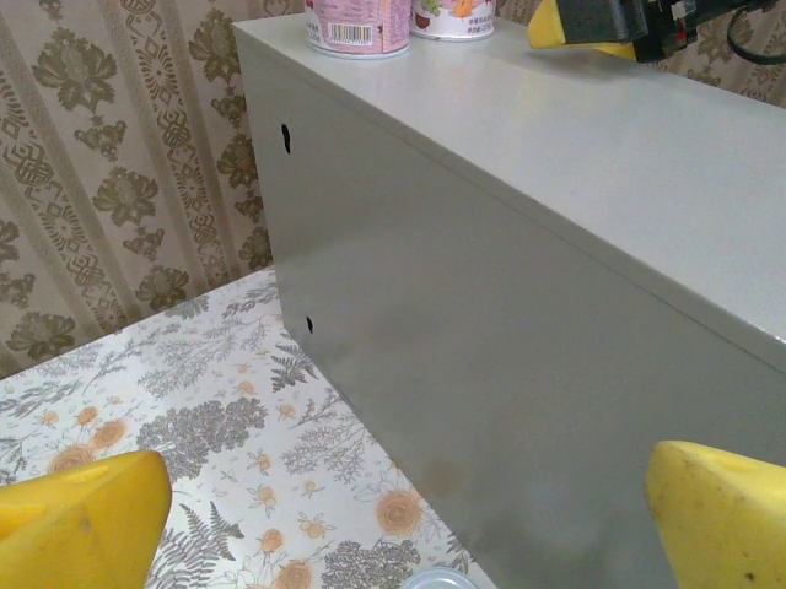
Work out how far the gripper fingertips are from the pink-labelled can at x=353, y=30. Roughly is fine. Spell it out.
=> Thirty centimetres
